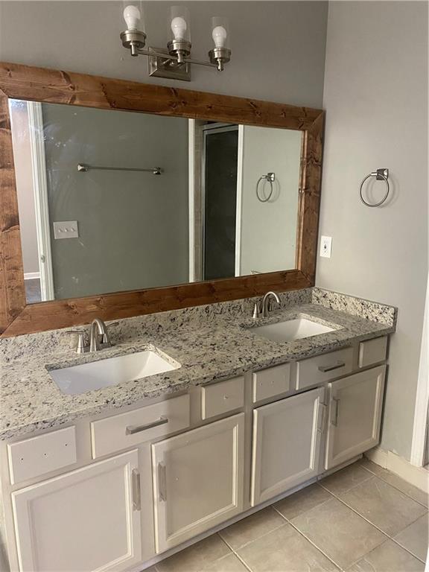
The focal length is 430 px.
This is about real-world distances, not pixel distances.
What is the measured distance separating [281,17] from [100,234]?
146 centimetres

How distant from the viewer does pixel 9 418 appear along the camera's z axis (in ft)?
4.28

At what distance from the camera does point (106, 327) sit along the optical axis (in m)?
1.91

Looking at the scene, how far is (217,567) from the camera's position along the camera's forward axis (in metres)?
1.78

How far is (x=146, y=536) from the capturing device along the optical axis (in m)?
1.63

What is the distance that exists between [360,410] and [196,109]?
171 cm

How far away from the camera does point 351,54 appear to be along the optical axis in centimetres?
229

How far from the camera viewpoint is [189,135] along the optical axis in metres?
2.05

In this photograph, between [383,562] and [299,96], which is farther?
[299,96]

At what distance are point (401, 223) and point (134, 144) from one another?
4.41 feet

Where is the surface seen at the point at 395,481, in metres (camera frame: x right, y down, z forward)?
(0.97, 1.05, 2.32)

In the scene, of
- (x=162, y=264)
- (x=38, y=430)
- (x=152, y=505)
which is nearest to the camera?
(x=38, y=430)

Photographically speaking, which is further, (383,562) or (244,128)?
(244,128)

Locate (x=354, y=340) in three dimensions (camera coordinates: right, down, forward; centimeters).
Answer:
(68, 27, 211)

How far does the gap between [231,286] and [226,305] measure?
107mm

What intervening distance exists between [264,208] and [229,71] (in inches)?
28.6

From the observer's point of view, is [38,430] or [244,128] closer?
[38,430]

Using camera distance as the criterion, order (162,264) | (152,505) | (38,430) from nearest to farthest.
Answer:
(38,430)
(152,505)
(162,264)

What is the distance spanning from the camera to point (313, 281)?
8.69 feet

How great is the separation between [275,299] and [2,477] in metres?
1.50

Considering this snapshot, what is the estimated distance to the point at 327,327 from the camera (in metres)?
2.29

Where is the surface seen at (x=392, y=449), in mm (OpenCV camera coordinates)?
(975, 897, 2375)

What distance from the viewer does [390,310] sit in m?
2.24
